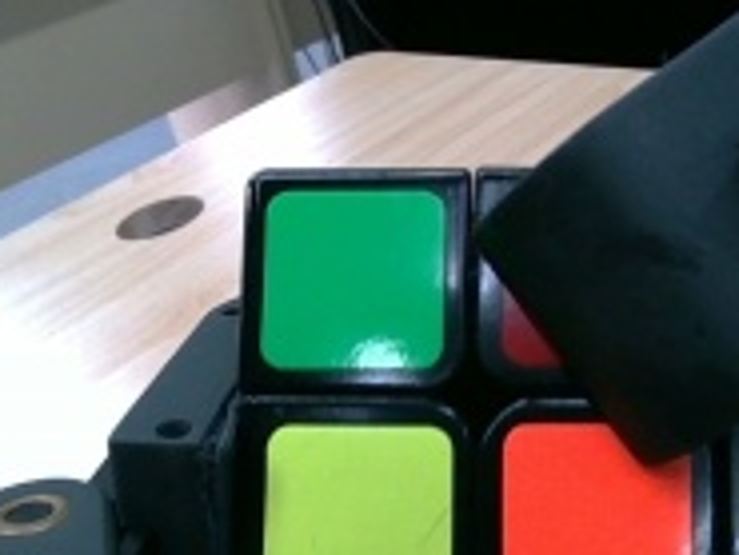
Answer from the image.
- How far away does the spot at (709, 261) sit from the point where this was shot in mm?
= 64
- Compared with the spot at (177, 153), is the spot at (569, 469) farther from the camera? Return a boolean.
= false
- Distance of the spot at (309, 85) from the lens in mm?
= 639
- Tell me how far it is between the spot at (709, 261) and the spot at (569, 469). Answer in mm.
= 22
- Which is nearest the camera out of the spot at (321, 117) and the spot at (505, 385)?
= spot at (505, 385)
